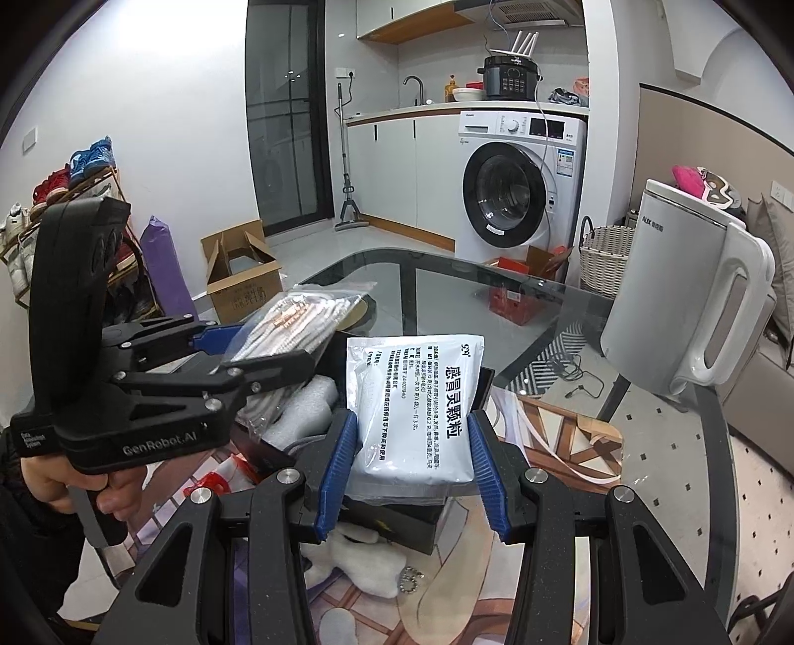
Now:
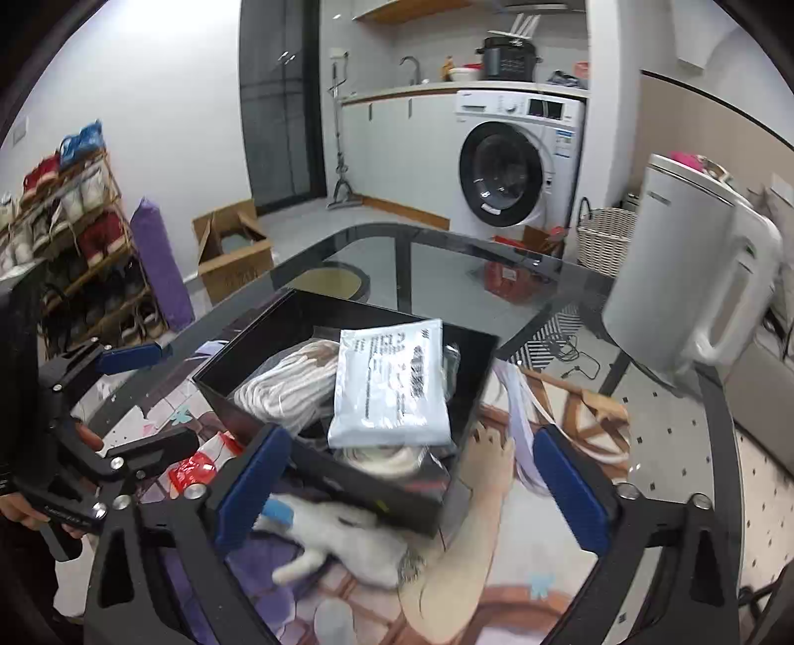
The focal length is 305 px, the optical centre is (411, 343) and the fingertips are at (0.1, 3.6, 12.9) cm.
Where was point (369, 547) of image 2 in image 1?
[371, 561]
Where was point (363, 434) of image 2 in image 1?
[368, 457]
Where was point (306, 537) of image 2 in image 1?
[314, 552]
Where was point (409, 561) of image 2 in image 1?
[408, 575]
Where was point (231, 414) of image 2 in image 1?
[245, 438]
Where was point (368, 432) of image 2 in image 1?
[373, 455]
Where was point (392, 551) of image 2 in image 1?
[392, 566]
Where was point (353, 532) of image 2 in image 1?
[356, 548]
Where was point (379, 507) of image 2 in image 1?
[380, 526]
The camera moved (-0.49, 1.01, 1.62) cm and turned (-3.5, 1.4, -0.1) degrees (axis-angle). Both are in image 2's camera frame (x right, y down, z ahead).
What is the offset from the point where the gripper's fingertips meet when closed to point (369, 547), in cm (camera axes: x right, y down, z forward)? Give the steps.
In image 1: (371, 561)
Lens distortion: too large to triangulate
Depth ~ 14.1 cm
Right of the camera ~ -2.3 cm
Down from the camera ~ 11.3 cm
From the fingertips = (right, down, depth) - fingertips = (-2.3, 11.3, 14.1) - (0.1, 3.6, 12.9) = (-2.4, 7.7, 1.2) cm
Between the fingers? no
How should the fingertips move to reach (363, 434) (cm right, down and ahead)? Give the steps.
In image 1: (368, 457)
Lens distortion: small
Corrected for the turn = (368, 457) rotated by (3.5, -1.4, 0.1) degrees = (361, 437)
Shift in y = 437 - 434 = 3 px, too small to triangulate
Depth ~ 16.4 cm
Right of the camera ~ -2.7 cm
Down from the camera ~ 5.1 cm
From the fingertips = (right, down, depth) - fingertips = (-2.7, 5.1, 16.4) - (0.1, 3.6, 12.9) = (-2.8, 1.5, 3.5) cm
Between the fingers? no
